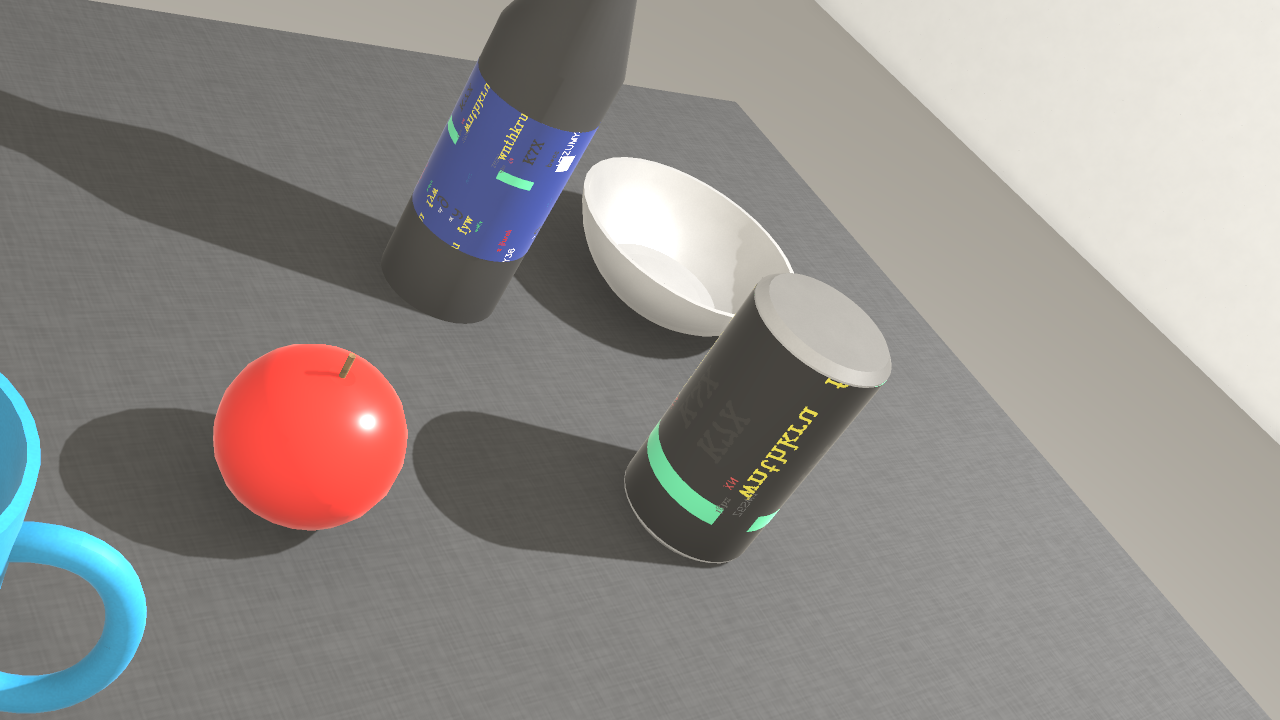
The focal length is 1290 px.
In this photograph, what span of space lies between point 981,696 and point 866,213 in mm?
2677

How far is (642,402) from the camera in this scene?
639 millimetres

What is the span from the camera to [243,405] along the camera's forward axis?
43.9cm

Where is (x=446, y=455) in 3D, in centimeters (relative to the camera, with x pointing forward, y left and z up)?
(54.1, 8.1, -4.0)

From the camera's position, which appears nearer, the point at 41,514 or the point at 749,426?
the point at 41,514

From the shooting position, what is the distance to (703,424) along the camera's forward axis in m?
0.535

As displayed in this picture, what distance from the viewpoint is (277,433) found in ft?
1.418

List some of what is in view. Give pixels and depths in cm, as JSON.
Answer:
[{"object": "can", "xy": [756, 417], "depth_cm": 51.9}]

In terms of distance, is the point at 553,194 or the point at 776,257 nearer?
the point at 553,194

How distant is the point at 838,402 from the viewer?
1.679 feet

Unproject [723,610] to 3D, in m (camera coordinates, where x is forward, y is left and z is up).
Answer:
(0.555, -0.036, -0.108)

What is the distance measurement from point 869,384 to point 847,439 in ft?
0.661

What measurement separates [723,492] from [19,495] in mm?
302

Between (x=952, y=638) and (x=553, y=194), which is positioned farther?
(x=952, y=638)

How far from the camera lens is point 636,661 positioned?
1.667 feet

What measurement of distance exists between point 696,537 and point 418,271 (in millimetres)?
177

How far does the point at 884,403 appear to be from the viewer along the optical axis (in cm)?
75.9

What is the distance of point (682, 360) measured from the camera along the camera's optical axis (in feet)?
2.247
